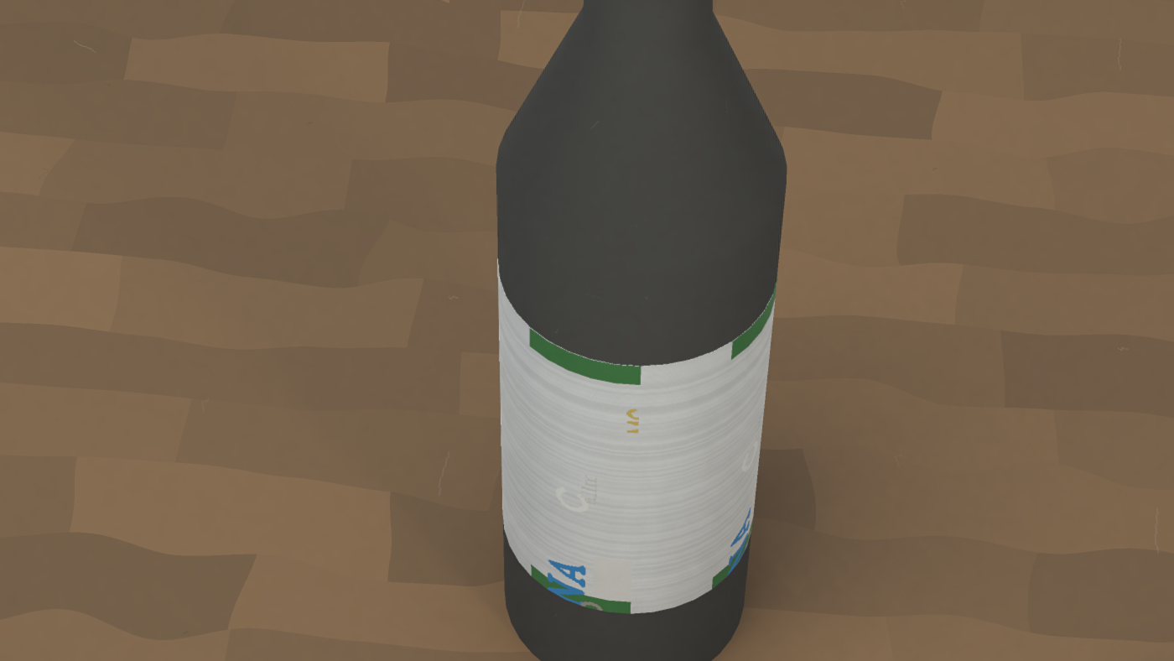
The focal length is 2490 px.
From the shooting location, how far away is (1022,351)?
2.814 feet

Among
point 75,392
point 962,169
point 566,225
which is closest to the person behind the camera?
point 566,225

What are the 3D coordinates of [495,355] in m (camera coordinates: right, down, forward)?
(-0.031, 0.008, 0.853)

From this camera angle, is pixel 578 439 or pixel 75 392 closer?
pixel 578 439

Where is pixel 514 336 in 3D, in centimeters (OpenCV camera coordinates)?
(-2.0, 0.2, 67.2)

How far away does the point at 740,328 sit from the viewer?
2.153 ft

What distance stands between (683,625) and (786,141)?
0.247m

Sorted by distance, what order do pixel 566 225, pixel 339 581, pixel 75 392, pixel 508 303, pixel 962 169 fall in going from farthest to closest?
pixel 962 169
pixel 75 392
pixel 339 581
pixel 508 303
pixel 566 225

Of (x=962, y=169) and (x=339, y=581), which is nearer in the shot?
(x=339, y=581)

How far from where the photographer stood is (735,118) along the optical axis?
620 mm

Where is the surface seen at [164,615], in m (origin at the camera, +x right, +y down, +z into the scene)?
(-0.132, 0.089, 0.779)

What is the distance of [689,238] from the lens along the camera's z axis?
62.3 cm

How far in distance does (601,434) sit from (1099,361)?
9.88 inches

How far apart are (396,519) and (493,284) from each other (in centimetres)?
10.9

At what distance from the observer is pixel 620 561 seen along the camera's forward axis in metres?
0.714

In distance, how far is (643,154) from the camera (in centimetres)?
61.1

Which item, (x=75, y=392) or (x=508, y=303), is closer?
(x=508, y=303)

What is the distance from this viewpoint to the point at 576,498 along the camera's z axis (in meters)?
0.698

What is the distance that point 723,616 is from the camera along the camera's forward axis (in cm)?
75.7

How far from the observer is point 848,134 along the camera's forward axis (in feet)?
3.050

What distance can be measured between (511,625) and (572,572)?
0.061m

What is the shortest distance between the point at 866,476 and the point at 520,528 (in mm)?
143

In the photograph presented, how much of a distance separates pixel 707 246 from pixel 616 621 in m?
0.156
